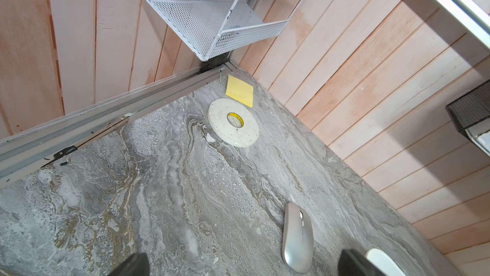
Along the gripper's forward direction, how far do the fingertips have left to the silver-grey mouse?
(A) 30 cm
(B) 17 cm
B

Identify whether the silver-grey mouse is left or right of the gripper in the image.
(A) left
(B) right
B

